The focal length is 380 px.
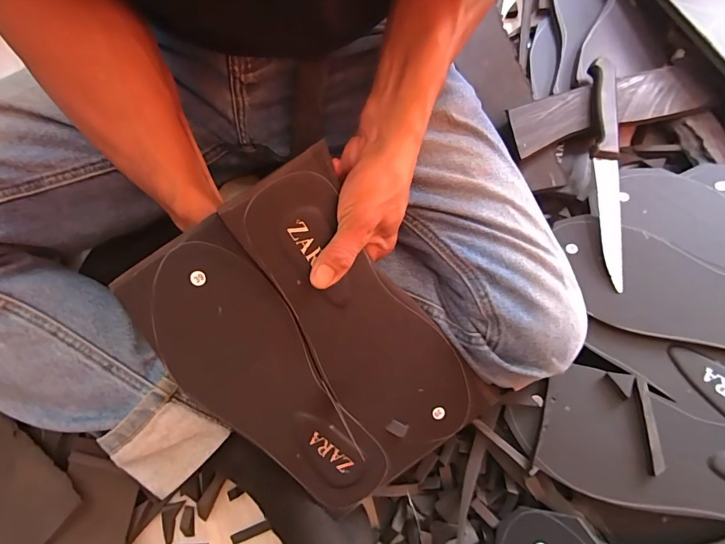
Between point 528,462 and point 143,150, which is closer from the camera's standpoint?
point 143,150

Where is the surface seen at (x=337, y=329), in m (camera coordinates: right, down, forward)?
(-0.019, 0.044, 0.299)

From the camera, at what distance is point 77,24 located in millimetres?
235

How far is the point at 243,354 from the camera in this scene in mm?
294

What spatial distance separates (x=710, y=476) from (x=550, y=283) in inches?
7.61

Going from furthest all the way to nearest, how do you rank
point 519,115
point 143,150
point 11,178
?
point 519,115 > point 11,178 > point 143,150

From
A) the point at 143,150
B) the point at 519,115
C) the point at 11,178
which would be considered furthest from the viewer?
the point at 519,115

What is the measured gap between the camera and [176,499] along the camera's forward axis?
384mm

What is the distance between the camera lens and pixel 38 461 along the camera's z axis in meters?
0.354

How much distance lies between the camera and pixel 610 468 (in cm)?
31.8

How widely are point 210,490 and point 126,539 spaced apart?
3.48 inches

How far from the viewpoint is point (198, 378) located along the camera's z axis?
0.290m

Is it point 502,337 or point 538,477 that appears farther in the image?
point 538,477

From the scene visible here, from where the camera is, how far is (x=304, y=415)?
0.311 metres

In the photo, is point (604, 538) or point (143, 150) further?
point (604, 538)

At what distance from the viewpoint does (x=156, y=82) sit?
26.8 cm

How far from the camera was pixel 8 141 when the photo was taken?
1.009 ft

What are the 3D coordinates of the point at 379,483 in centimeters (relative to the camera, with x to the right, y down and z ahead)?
(1.4, 18.1, 32.9)

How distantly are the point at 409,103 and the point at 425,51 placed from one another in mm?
40

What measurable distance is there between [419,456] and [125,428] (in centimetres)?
24.8

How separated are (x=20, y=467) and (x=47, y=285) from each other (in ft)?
0.577

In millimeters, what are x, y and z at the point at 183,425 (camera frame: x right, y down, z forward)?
(-151, 130, 324)

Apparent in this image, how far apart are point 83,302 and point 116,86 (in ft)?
0.620
